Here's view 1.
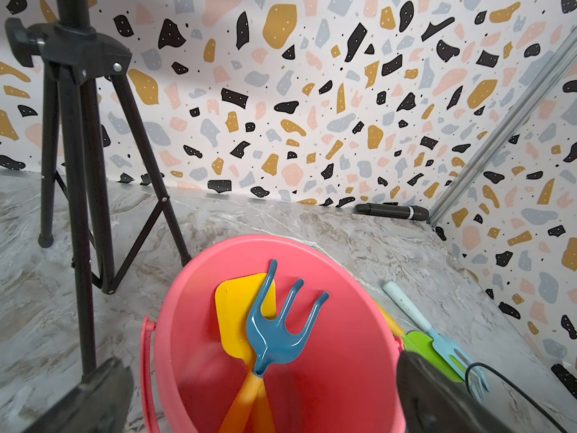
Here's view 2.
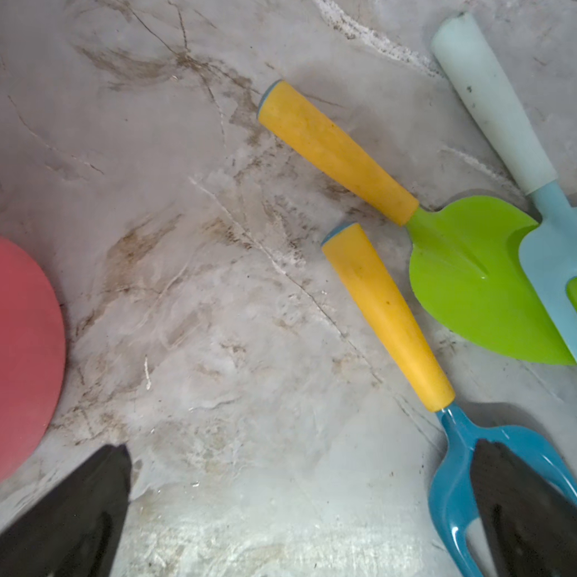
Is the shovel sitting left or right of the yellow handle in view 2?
Right.
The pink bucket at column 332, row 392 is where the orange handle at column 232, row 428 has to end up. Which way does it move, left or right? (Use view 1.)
Right.
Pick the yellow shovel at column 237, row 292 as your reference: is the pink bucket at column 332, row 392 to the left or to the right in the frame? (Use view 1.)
Right.
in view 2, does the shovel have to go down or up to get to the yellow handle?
Up.
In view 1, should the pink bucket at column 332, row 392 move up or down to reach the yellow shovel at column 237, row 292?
Up.
